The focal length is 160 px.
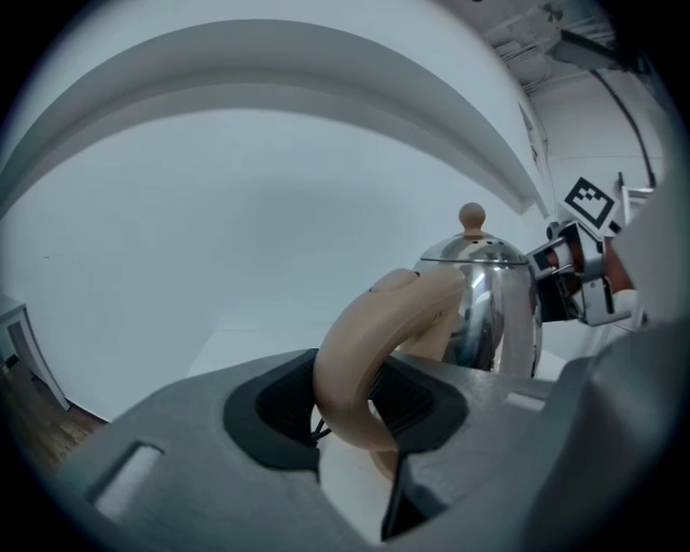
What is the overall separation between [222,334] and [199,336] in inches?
2.57

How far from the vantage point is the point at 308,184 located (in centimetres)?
34.5

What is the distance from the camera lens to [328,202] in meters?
0.37

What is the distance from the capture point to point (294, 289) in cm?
38.7

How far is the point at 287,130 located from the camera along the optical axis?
0.971 ft

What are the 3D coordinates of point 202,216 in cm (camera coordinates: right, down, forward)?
(-31.1, -12.7, 27.5)

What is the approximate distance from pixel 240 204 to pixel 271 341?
1.056ft

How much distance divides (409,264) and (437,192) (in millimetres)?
276

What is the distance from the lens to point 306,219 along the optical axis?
36.1 centimetres

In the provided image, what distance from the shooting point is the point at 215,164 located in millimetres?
259

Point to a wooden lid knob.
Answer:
(471, 217)

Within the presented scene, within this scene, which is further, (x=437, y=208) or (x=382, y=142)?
(x=437, y=208)

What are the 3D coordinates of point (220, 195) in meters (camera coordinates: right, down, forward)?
(-0.270, -0.171, 0.281)

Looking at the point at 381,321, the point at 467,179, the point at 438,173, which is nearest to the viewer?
the point at 381,321

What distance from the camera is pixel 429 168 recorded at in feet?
1.49

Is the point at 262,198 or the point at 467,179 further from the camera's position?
the point at 467,179

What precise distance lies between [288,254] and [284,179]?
6.83 inches

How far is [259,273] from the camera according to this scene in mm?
348
